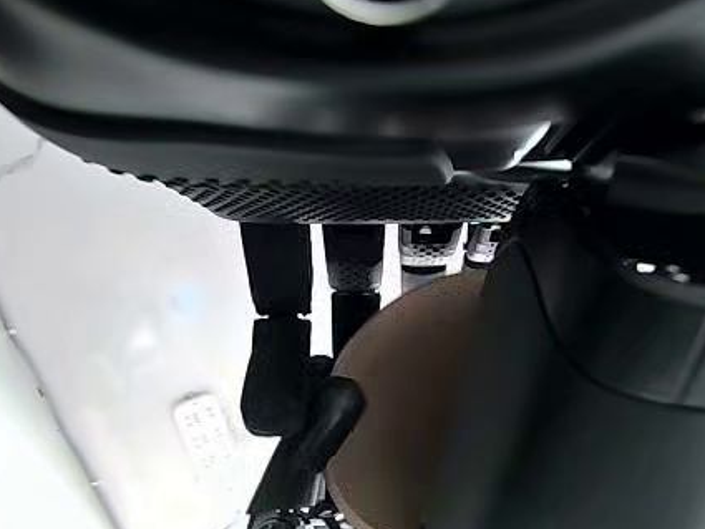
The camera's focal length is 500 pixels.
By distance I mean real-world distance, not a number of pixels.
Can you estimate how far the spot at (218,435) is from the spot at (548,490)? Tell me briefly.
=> Around 32 inches, point to point.
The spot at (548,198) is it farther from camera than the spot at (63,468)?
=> No.
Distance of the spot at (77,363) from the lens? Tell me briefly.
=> It's about 28 inches away.
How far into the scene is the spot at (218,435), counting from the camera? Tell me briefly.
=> Roughly 31 inches.
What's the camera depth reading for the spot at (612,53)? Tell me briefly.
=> It's 2 inches away.
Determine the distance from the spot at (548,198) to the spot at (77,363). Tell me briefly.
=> Somewhere around 31 inches.
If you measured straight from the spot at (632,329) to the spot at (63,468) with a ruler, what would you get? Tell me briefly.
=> The distance is about 25 inches.
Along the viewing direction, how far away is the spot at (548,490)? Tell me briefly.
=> I'd estimate 2 inches.
